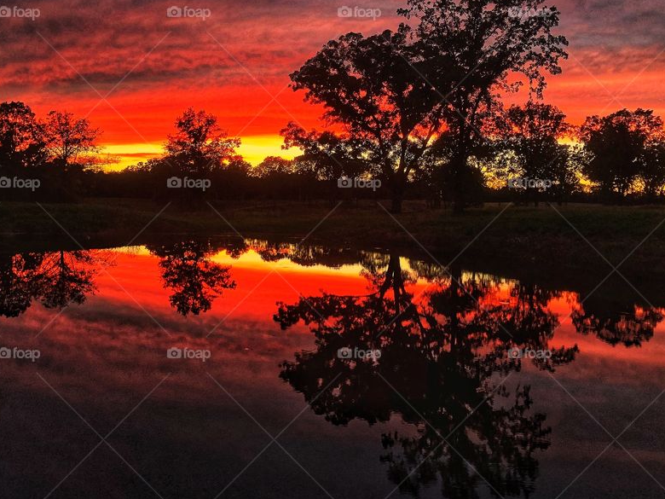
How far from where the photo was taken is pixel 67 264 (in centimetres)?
2936

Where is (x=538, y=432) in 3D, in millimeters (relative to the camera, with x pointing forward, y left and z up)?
(8899, -3136, -2775)

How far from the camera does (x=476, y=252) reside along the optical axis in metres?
37.4

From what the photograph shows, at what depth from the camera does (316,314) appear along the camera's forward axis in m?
17.2

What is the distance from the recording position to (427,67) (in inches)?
2074

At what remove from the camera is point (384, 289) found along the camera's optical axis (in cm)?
2242

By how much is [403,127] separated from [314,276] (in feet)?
116

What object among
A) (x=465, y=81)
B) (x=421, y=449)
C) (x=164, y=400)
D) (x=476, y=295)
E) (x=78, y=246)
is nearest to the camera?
(x=421, y=449)

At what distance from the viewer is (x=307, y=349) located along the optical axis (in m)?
13.2

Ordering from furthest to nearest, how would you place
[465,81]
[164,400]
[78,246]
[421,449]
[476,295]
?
[465,81] → [78,246] → [476,295] → [164,400] → [421,449]

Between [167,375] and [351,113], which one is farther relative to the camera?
[351,113]

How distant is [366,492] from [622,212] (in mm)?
38762

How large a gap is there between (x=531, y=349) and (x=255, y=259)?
21167 mm

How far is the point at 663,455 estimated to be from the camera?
8172 millimetres

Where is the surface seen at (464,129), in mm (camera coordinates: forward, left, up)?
(52143, -11878, 10847)

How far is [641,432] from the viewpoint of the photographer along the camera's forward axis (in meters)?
8.94

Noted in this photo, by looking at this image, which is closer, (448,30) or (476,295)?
(476,295)

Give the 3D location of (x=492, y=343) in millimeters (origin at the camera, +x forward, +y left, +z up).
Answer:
(14204, -3896, -2280)

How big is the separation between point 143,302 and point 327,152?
41.2m

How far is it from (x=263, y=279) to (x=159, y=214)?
5218cm

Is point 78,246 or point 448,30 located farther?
point 448,30

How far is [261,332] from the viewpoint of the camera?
48.5 ft

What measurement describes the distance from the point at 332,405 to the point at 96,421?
3697mm
